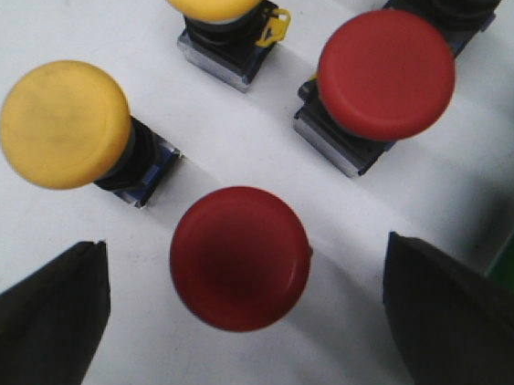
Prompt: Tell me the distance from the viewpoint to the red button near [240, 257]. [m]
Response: That's 0.119 meters.

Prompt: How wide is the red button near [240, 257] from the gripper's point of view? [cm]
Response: About 3.8 centimeters.

